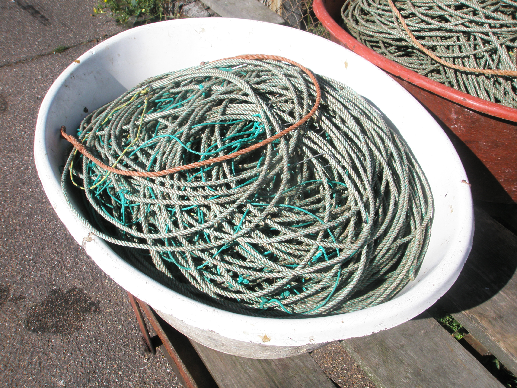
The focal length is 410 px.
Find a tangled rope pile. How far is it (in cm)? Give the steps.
Pixel: (255, 198)
Edges: (66, 136), (428, 231)
Span in the image = sqrt((428 - 66)**2 + (231 - 136)**2) = 374 px
Actual span ~ 66.9 cm
Distance from the camera = focal length * actual span / span in the image = 410 * 66.9 / 374 = 73.3 cm
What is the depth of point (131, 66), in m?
0.96
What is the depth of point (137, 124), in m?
0.80
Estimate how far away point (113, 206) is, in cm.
75.1
